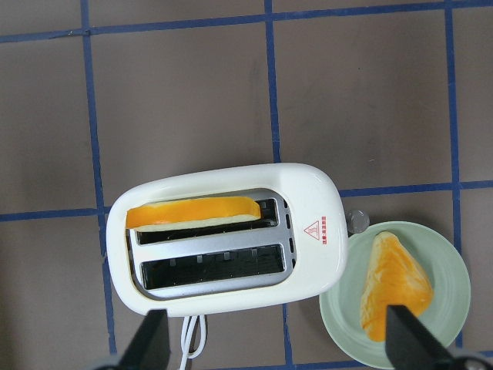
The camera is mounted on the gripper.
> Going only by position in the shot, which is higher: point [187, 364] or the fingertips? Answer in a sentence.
The fingertips are higher in the shot.
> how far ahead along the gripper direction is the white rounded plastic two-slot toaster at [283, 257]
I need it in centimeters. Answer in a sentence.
In the pointing direction, the distance still to close between the jaws and the white rounded plastic two-slot toaster at [283, 257] is 16.6 centimeters.
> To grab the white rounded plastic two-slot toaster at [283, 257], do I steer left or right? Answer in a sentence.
Horizontally, the white rounded plastic two-slot toaster at [283, 257] is offset from the gripper to the right.
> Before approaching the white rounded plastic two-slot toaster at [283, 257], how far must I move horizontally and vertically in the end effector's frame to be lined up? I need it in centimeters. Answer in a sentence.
The gripper should go 2.0 centimeters to the right and 2.7 centimeters down.
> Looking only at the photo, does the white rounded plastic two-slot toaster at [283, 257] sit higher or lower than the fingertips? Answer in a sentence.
In the photo, the white rounded plastic two-slot toaster at [283, 257] appears higher than the fingertips.
